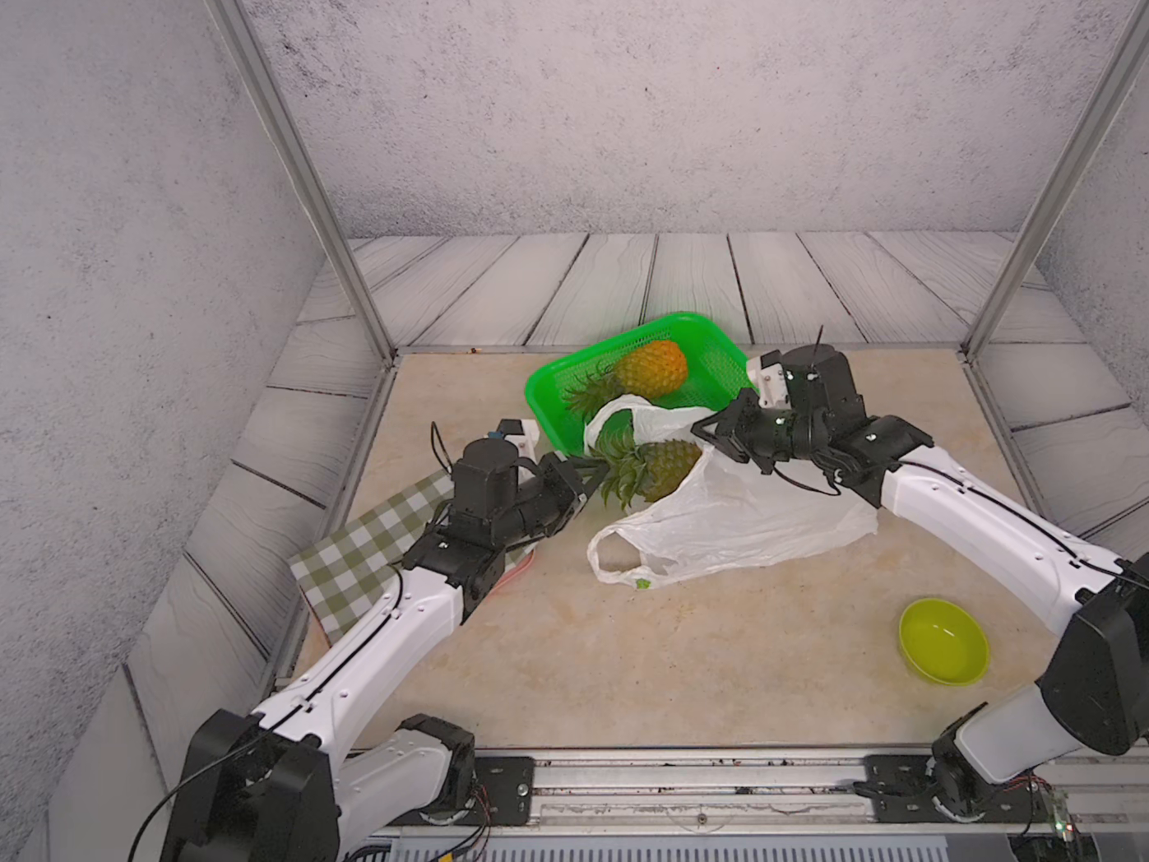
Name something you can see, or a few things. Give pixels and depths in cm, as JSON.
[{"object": "lime green bowl", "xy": [942, 642], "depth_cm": 85.4}, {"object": "aluminium base rail", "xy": [1113, 803], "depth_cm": 74.1}]
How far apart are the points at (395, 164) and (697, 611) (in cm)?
82.8
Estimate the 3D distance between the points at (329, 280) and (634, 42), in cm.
65.0
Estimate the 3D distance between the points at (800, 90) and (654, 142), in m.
0.23
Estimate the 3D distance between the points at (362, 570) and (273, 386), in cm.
30.1
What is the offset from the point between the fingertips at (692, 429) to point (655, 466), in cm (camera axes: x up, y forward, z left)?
-5.1, 2.6, 4.7
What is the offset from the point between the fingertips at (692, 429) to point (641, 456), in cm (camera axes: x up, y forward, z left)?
-3.7, 1.9, 6.5
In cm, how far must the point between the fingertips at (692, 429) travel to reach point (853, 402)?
22.9
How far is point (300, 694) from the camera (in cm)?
44.8
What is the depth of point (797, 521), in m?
0.81
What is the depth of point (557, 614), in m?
0.90
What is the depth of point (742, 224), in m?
1.07
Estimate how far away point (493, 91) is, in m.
0.90
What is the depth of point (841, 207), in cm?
104.5
